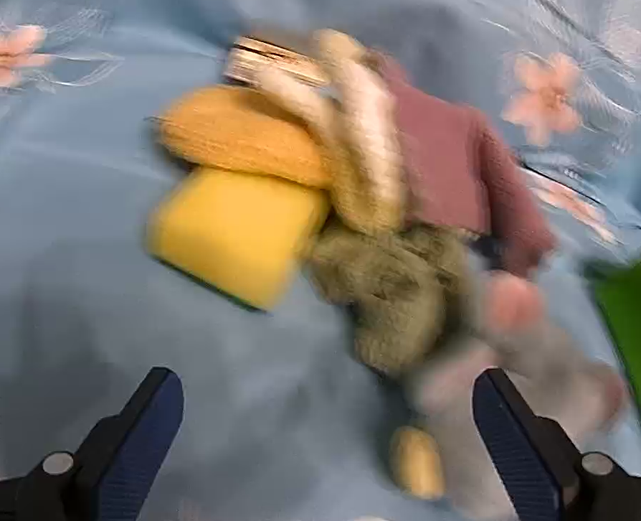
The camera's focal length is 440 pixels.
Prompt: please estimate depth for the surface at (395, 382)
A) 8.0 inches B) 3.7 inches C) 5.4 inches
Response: A

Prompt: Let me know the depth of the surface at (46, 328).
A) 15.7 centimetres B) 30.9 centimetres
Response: A

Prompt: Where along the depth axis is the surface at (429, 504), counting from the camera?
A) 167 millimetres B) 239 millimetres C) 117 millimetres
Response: A

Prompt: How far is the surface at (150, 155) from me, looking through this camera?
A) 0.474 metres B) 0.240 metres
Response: B

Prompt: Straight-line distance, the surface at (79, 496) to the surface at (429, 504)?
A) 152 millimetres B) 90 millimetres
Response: A

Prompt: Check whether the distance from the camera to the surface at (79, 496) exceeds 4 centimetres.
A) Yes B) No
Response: A

